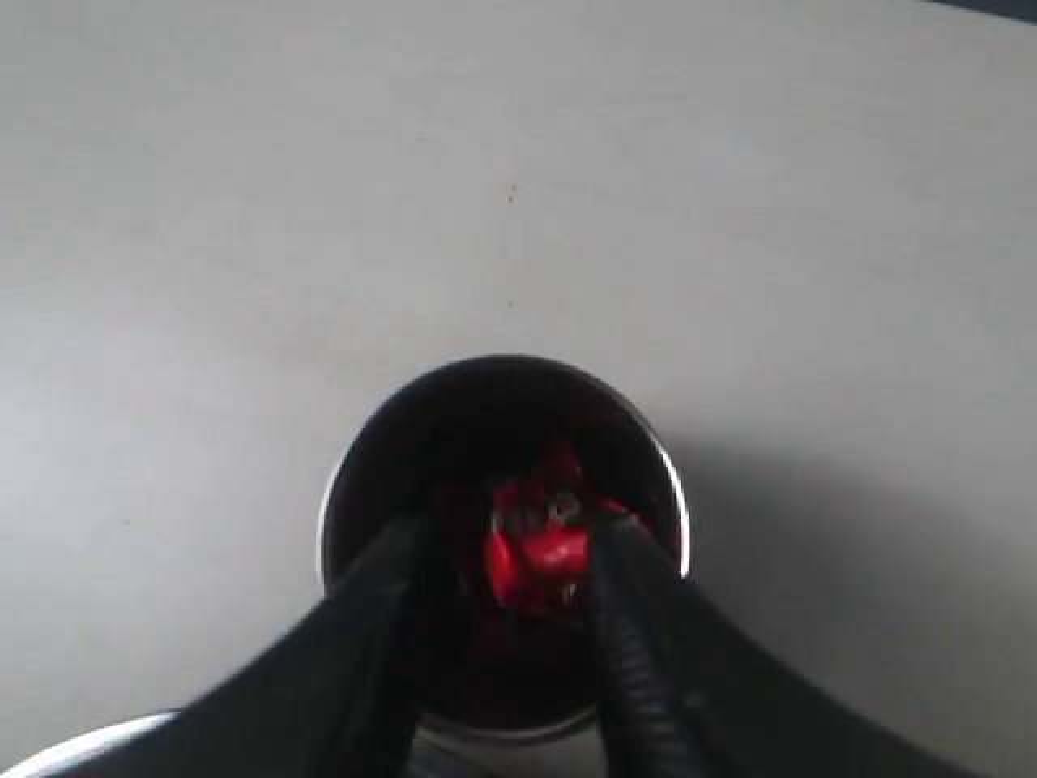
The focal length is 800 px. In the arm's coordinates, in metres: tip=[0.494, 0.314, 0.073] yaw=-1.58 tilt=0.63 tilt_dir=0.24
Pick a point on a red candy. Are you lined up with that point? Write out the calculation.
Red candy: pixel (543, 553)
Spot straight below the gripper: (545, 565)
Error right in the image ~ 0.000 m
Error up in the image ~ 0.003 m
Image right, in the arm's axes = (cos(yaw), sin(yaw)) = (cos(-1.58), sin(-1.58)) = (-0.009, -1.000)
Image up, in the arm's axes = (-sin(yaw), cos(yaw)) = (1.000, -0.009)
Move = error right * image right + error up * image up = 0.000 * (-0.009, -1.000) + 0.003 * (1.000, -0.009) = (0.003, 0.000) m
New position = tip + move = (0.494, 0.314) + (0.003, 0.000) = (0.497, 0.314) m
Distance to move = sqrt(0.003**2 + 0.000**2) = 0.003 m
Lined up (within 0.02 m)? 0.003 < 0.02, so yes
